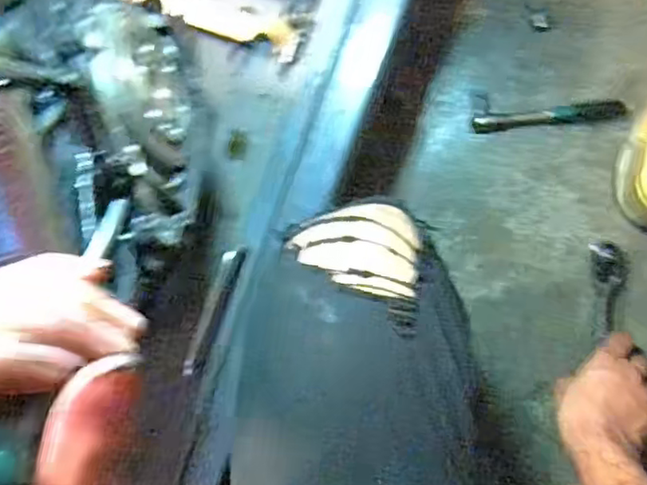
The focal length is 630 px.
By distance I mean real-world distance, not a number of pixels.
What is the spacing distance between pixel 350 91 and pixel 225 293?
183mm

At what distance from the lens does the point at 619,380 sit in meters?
0.515

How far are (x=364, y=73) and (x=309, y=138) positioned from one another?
0.207ft

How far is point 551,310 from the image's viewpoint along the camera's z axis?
600 mm

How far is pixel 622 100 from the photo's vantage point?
1.869 feet

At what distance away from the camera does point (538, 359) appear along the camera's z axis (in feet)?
1.957

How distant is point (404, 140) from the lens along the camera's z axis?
629mm

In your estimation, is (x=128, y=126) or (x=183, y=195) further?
(x=183, y=195)

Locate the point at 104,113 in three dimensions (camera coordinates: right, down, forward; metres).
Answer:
(-0.099, -0.059, 0.296)

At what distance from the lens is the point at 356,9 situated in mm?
462

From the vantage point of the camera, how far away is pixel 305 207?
47.8 centimetres

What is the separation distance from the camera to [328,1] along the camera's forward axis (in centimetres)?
46.9

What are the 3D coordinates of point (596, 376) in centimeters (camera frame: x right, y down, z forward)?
(23.4, 11.5, 51.8)

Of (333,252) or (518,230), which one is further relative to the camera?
(518,230)

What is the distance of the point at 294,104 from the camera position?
48.5 centimetres

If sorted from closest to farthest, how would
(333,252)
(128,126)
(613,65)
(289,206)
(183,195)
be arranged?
(128,126), (183,195), (333,252), (289,206), (613,65)

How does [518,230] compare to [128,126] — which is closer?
[128,126]

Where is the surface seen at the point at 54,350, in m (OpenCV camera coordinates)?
(-0.078, 0.031, 0.191)

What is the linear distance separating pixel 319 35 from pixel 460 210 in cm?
24.0

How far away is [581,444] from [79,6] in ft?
1.444

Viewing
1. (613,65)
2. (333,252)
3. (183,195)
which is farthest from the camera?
(613,65)

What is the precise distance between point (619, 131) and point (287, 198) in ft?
1.074

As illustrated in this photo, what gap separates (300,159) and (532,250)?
10.61 inches
